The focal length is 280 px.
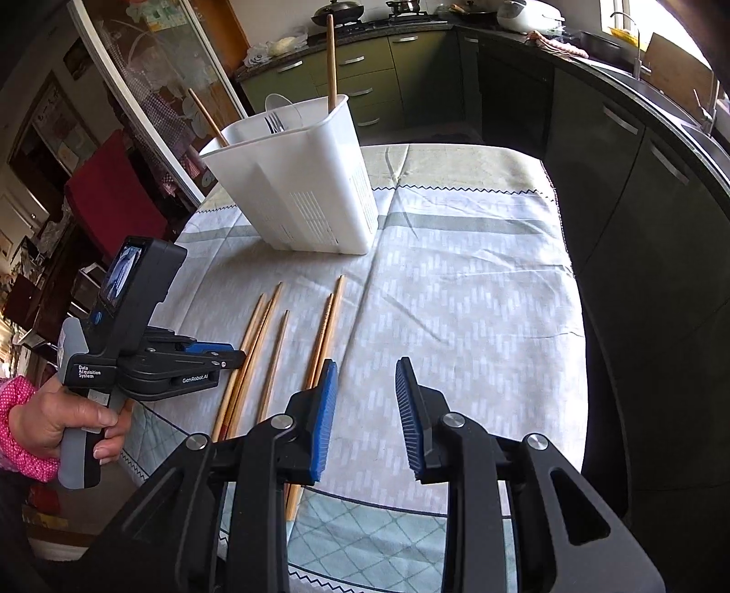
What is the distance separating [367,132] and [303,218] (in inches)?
65.13

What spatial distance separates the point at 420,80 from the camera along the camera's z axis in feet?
4.081

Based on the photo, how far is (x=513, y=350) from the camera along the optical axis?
0.210 metres

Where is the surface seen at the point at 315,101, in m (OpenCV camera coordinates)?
(-0.041, -0.173, 0.197)

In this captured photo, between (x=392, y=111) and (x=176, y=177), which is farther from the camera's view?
(x=392, y=111)

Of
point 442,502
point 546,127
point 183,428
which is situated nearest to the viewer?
point 442,502

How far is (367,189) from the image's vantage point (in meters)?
0.259

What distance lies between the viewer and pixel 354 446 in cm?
20.5

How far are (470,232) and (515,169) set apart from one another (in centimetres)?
14.6

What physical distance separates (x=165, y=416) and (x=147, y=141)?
2.817 feet

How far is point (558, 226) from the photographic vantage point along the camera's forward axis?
25.6 centimetres

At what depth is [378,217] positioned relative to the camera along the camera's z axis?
31.8 cm

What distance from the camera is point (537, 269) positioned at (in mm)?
237

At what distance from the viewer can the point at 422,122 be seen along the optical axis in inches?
60.02

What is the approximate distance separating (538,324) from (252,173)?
286 millimetres

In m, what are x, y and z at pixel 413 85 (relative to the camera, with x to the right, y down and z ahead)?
(0.300, -1.270, 1.283)

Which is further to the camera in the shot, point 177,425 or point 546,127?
point 546,127
